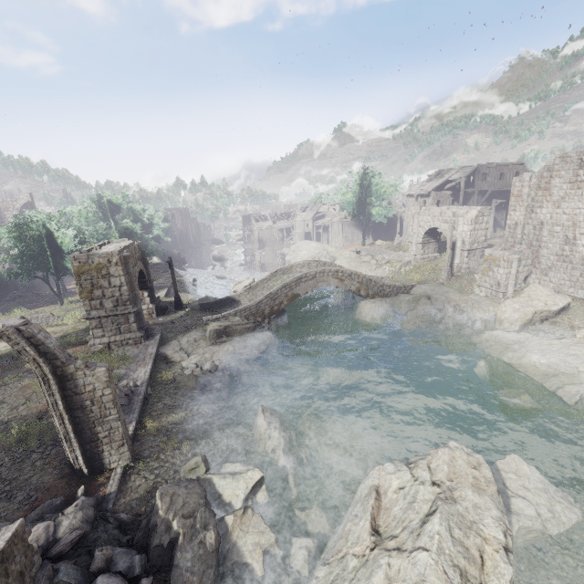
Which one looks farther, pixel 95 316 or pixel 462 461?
pixel 95 316

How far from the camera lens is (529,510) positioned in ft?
28.4

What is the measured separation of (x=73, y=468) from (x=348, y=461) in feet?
32.2

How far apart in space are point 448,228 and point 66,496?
33.0 m

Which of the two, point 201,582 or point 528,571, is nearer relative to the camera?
point 201,582

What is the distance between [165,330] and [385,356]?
52.5 feet

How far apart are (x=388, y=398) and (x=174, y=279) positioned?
20.2 metres

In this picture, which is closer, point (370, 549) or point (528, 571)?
point (370, 549)

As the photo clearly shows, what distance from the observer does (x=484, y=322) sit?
70.0 feet

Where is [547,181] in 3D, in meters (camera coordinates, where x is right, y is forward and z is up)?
(18.51, 21.19, 8.04)

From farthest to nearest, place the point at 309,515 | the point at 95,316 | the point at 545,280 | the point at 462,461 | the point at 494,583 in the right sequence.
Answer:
the point at 545,280
the point at 95,316
the point at 309,515
the point at 462,461
the point at 494,583

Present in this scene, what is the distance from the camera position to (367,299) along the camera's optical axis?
27406 mm

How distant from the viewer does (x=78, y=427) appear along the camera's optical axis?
9.13m

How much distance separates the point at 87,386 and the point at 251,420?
7.41 m

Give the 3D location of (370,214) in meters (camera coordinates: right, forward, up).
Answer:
(13.33, 49.91, 13.18)

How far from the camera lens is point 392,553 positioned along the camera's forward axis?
20.5ft

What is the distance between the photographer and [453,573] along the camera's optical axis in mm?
5516

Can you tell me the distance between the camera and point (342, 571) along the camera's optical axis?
682cm

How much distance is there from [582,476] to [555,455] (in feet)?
3.07

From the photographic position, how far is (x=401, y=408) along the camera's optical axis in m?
15.1

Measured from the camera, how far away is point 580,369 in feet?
47.6

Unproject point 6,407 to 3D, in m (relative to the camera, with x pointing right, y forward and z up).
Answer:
(-12.44, 12.73, -5.03)

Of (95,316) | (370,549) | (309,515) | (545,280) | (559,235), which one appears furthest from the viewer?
(545,280)
